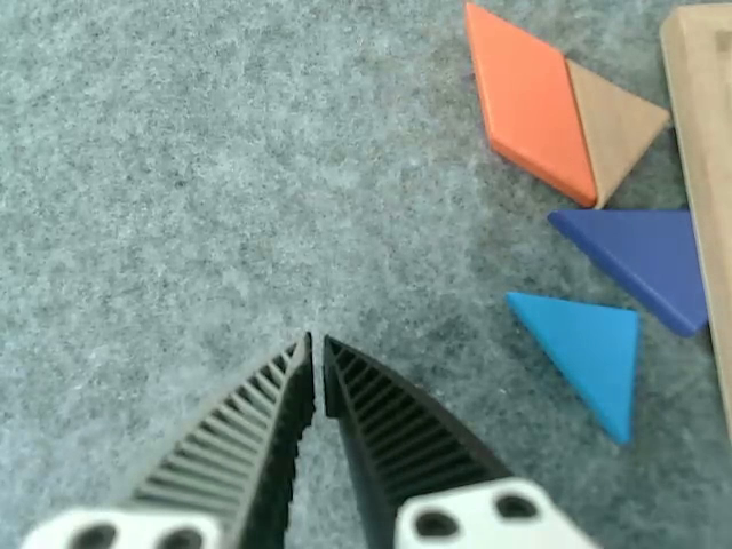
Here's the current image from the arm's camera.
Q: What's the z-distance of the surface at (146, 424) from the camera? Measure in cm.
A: Its depth is about 15.2 cm.
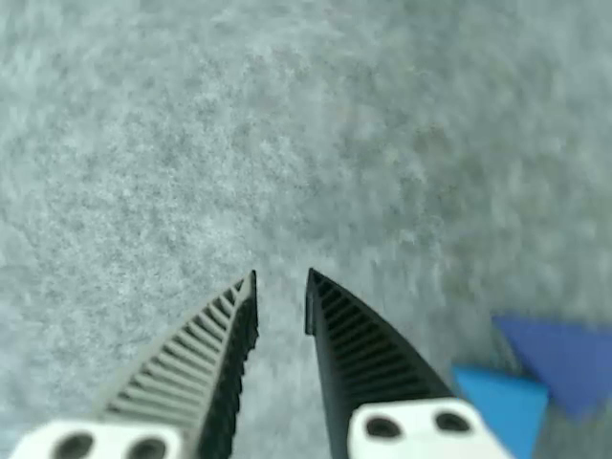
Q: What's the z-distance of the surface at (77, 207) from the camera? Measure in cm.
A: Its depth is about 16.1 cm.
